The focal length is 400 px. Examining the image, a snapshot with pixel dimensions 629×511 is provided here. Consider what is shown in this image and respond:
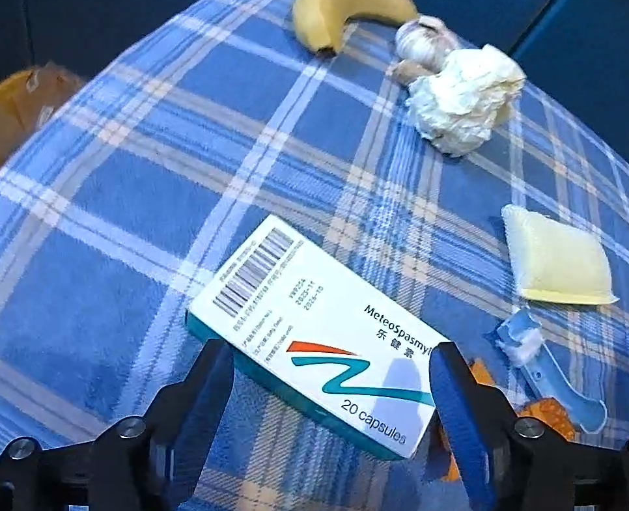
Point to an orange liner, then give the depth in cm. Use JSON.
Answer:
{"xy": [6, 118], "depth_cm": 49.3}

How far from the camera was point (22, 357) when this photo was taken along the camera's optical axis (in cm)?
10.9

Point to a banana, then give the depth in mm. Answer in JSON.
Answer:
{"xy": [351, 8], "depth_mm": 254}

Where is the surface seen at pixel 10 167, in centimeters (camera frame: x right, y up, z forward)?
(-13.4, 3.7, 13.6)

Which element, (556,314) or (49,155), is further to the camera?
(556,314)

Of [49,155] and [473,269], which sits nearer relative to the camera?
[49,155]

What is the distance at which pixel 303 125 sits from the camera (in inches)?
8.01

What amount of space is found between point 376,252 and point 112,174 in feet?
0.396

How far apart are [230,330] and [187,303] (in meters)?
0.028

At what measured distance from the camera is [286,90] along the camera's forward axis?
0.696 feet

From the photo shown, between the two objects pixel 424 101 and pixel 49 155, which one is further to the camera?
pixel 424 101

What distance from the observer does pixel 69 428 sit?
106 millimetres

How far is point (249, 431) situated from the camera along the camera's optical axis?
0.126 m

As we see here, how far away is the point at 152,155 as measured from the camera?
0.165m

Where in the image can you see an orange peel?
(546, 411)

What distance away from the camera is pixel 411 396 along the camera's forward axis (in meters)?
0.130

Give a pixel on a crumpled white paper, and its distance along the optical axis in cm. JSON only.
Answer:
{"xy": [465, 99], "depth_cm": 19.2}

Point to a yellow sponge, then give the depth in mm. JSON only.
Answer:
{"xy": [553, 262], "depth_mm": 192}

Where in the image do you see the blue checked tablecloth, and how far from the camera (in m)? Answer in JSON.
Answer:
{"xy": [84, 222], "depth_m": 0.139}

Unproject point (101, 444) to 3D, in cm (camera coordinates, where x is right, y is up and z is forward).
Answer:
(-4.5, -3.9, 6.8)

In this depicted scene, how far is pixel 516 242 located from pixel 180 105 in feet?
0.620

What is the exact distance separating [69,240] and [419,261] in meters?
0.153

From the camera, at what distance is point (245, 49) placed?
221mm
